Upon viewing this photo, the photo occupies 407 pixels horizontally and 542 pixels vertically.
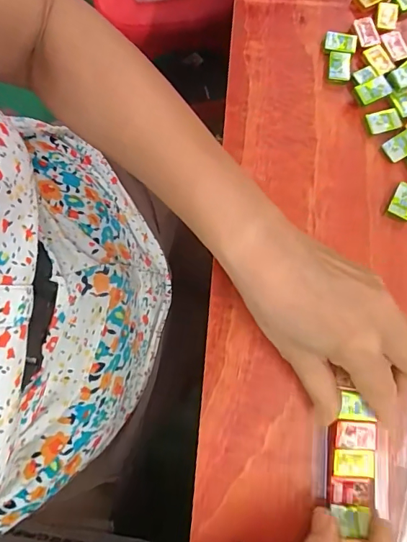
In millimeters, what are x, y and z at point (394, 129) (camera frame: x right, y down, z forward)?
(144, -106, 298)

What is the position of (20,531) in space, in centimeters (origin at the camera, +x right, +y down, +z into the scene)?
(-22.6, 31.8, 59.2)

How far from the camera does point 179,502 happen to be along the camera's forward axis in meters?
0.854

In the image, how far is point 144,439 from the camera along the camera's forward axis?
90.5cm

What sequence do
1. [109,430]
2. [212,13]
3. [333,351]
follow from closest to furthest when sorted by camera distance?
1. [333,351]
2. [109,430]
3. [212,13]

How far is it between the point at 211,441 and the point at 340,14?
0.341 metres

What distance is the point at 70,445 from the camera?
337mm

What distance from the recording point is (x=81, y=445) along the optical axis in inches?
13.63

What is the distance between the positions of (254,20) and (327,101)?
9.2cm

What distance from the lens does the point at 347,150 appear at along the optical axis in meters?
0.307

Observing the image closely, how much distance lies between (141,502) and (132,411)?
54.4 cm

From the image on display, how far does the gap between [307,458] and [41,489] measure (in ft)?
0.641

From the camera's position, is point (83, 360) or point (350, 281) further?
point (83, 360)

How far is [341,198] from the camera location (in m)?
0.302

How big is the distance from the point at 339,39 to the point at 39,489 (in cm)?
40.9

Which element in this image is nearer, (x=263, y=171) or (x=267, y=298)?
(x=267, y=298)

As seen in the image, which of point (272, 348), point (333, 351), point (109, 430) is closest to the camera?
point (333, 351)

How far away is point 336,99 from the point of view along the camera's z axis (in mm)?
312

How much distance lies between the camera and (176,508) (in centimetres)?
85.0

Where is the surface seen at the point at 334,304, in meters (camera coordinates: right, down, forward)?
(0.068, 0.016, 0.219)

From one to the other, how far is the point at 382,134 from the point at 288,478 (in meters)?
0.247

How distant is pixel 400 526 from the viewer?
0.275m
